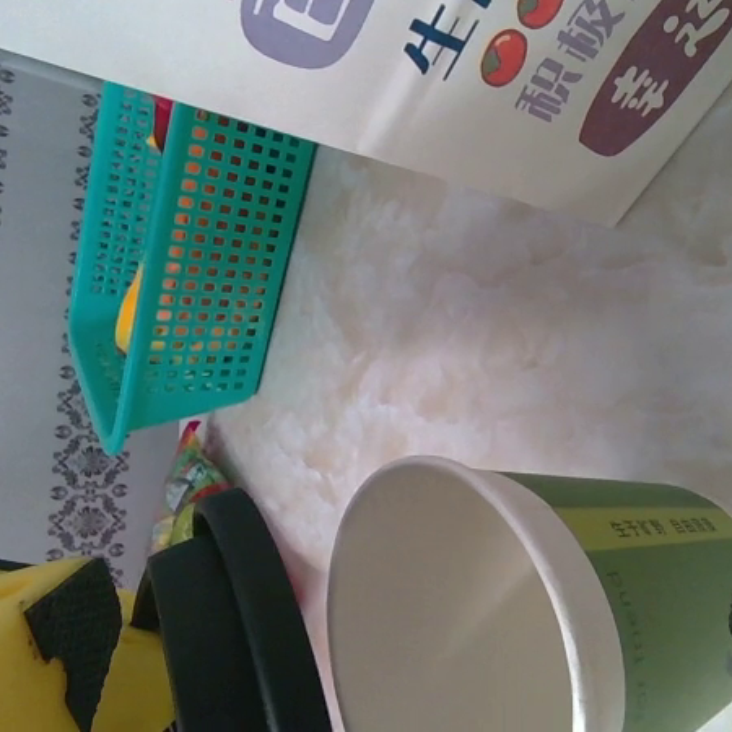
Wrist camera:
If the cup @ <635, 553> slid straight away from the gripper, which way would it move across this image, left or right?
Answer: Right
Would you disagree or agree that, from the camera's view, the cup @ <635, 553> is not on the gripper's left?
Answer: Agree
